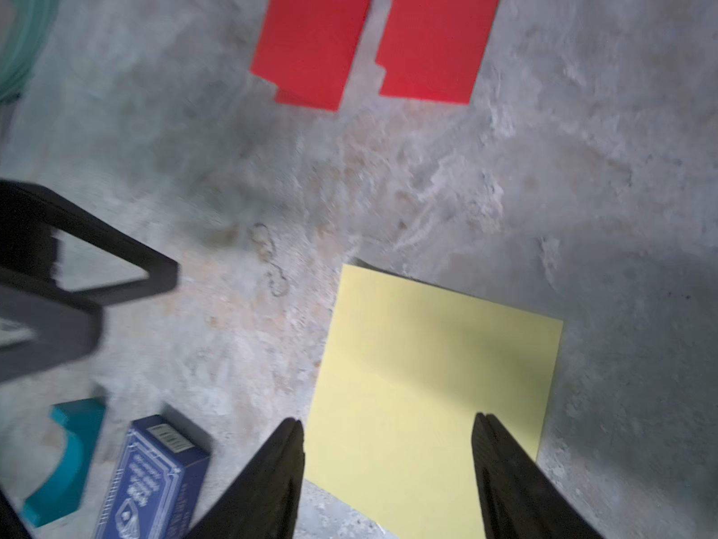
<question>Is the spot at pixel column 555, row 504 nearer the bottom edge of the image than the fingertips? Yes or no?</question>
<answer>yes</answer>
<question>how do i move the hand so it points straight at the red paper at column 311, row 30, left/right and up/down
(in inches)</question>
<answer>left 2.0 in / up 5.1 in</answer>
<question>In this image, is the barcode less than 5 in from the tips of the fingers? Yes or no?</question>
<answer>no</answer>
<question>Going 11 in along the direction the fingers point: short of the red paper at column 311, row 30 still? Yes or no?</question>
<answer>no</answer>
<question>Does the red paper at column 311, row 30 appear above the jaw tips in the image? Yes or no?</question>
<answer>yes</answer>
